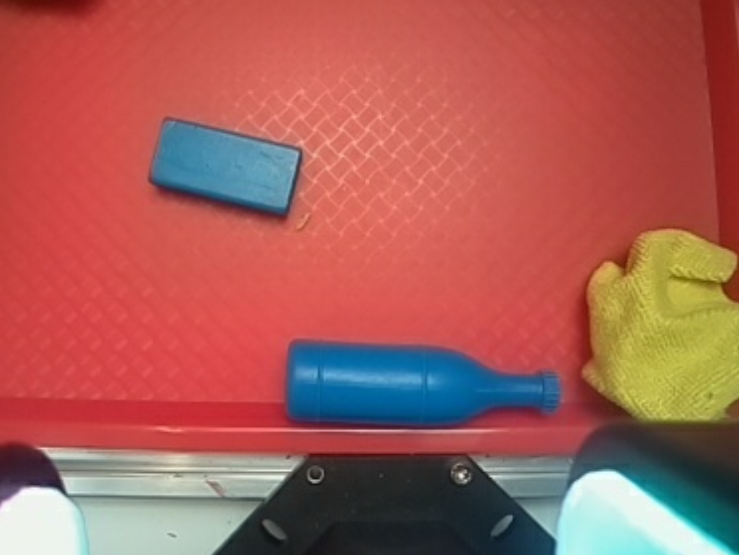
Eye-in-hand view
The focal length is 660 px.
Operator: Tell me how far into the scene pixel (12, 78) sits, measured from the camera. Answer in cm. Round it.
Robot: 31 cm
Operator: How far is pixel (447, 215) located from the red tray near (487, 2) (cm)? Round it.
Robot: 11 cm
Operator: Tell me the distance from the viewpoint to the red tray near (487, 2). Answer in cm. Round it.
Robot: 34 cm
